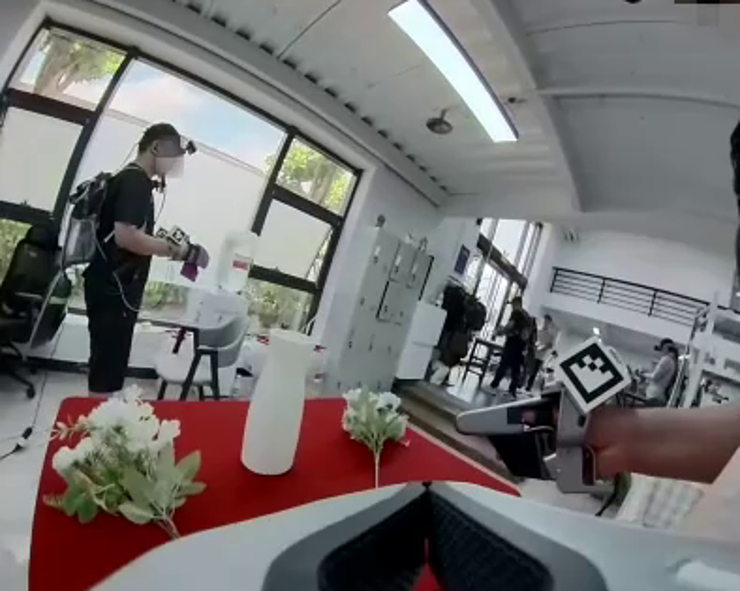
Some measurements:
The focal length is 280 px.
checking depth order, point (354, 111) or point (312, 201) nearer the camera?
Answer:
Point (354, 111).
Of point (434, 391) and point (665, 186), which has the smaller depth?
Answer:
Point (665, 186).
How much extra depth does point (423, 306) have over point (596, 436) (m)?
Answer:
3.22 meters.
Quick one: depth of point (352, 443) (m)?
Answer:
0.61 meters.
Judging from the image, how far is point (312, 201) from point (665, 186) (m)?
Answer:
3.49 meters.
